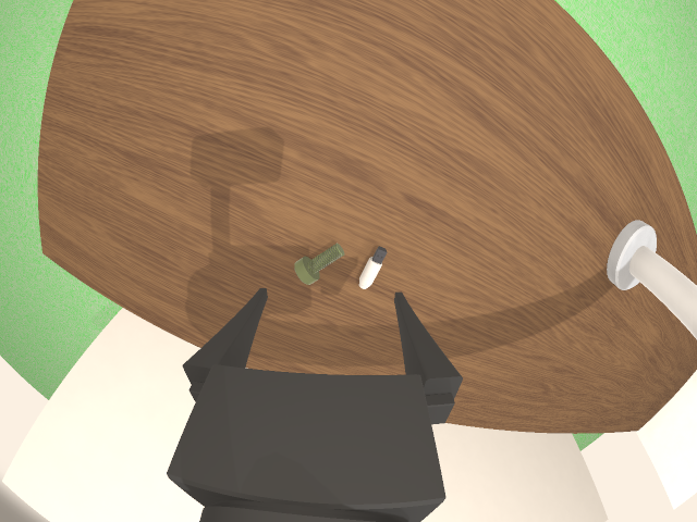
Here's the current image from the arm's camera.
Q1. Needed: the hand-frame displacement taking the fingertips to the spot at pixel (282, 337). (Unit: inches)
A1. left 2.3; down 4.2; forward 3.1

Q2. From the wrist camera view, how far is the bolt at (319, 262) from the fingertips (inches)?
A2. 2.4

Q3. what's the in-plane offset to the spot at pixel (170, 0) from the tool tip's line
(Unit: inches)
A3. left 5.4; up 9.1

